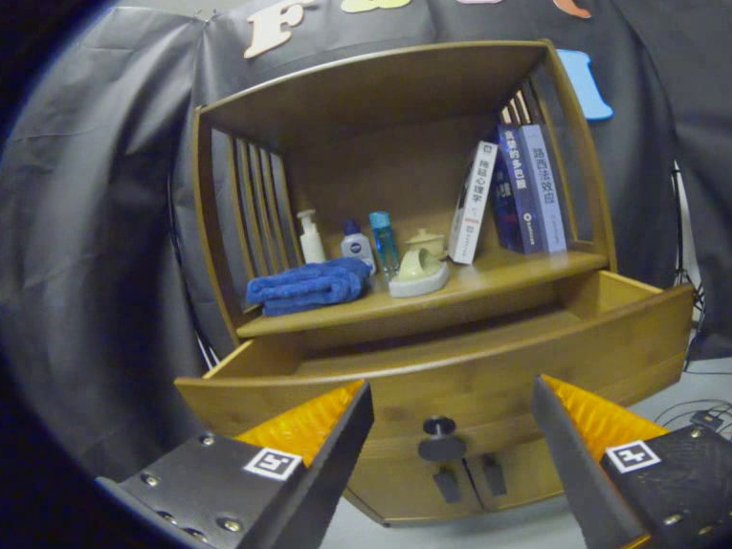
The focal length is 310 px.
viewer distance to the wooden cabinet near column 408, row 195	71 centimeters
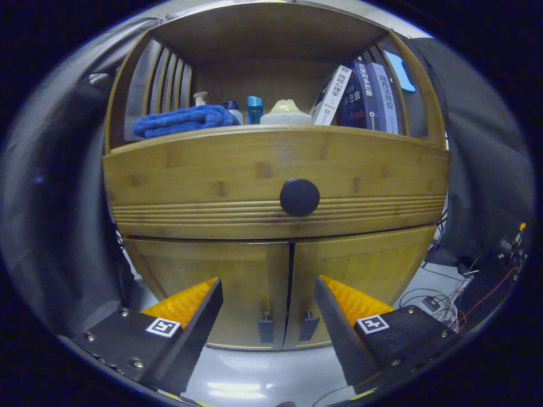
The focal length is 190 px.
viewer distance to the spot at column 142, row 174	20 centimeters
